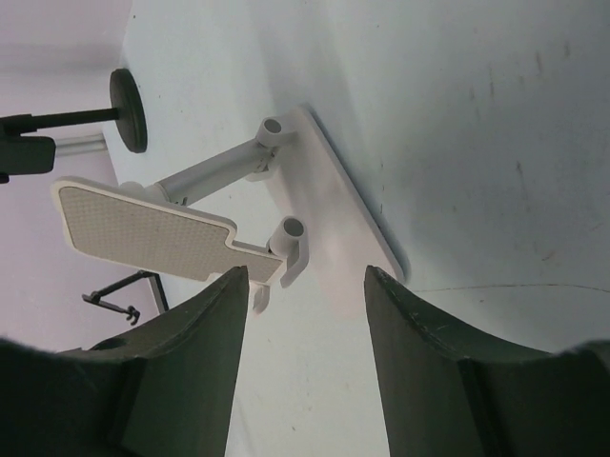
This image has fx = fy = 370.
Point (x=400, y=128) sits 15.2 centimeters from the camera.
Measured from the camera, point (x=233, y=341) is 11.6 centimeters away.
The range from the camera to the white stand at (x=181, y=228) is 14.9 centimeters.
Comparing point (x=143, y=310) and point (x=42, y=168), the more distant object is point (x=143, y=310).
